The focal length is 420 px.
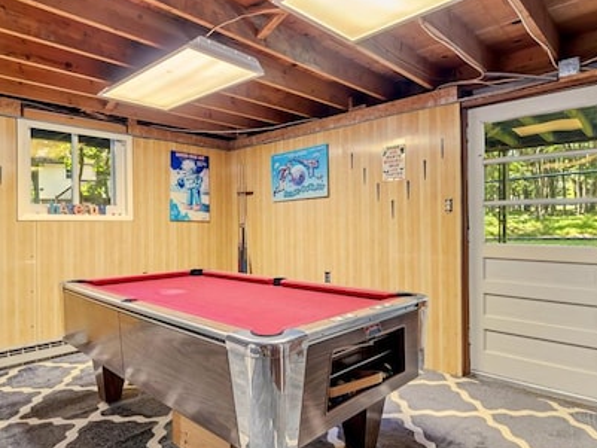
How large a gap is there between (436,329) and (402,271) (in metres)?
0.55

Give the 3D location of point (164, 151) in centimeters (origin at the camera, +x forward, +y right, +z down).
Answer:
(464, -153, -82)

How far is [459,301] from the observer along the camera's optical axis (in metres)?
3.42

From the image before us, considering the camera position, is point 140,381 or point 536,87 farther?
point 536,87

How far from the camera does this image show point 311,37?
290 cm

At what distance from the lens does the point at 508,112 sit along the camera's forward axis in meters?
3.28

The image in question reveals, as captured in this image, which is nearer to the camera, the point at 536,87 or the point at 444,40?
the point at 444,40

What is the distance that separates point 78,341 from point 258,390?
1700mm

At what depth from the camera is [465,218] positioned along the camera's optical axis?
3.46 meters

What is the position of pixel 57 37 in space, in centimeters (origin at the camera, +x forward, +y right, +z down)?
(252, -151, -116)

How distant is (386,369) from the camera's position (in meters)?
2.04

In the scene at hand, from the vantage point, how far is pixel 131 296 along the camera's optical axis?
2.39 metres

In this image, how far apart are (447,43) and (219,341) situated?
2.21m

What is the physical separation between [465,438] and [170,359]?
177 cm

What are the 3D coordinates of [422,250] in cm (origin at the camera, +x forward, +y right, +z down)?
(362, 104, 23)

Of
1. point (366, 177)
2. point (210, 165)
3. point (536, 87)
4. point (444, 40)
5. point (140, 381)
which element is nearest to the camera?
point (140, 381)

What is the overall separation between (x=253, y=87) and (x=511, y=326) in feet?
9.45

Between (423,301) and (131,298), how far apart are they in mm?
1576

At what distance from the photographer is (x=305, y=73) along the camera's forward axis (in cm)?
355

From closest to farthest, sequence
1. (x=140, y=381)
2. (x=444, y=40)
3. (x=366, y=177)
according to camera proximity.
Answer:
(x=140, y=381)
(x=444, y=40)
(x=366, y=177)

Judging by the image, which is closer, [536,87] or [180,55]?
[180,55]

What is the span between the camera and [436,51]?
10.4 feet

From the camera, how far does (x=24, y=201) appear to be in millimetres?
3606
